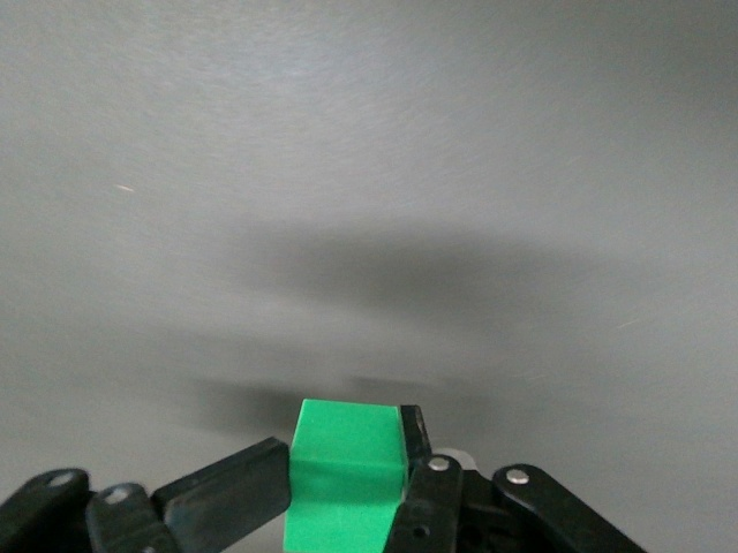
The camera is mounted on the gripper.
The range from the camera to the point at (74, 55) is 171 mm.
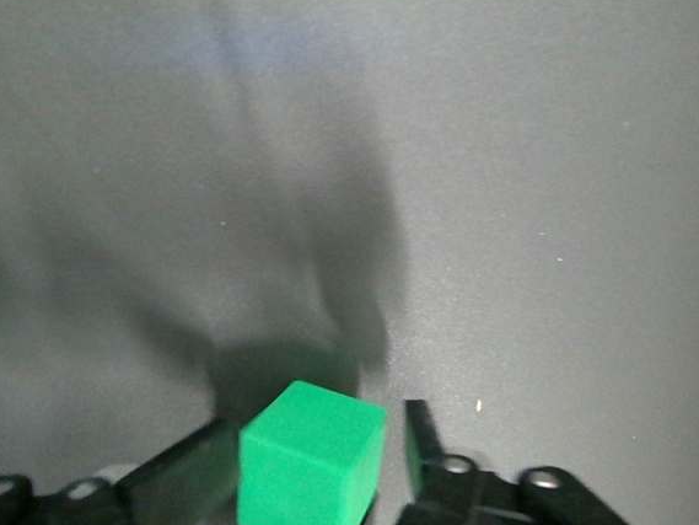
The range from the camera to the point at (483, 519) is 104 mm.
